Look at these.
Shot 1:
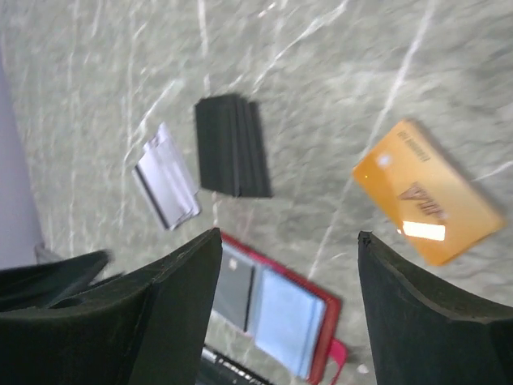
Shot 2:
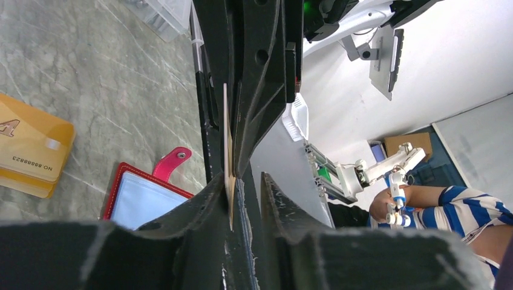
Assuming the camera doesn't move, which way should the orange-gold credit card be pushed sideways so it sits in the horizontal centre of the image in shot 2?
right
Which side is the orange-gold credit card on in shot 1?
right
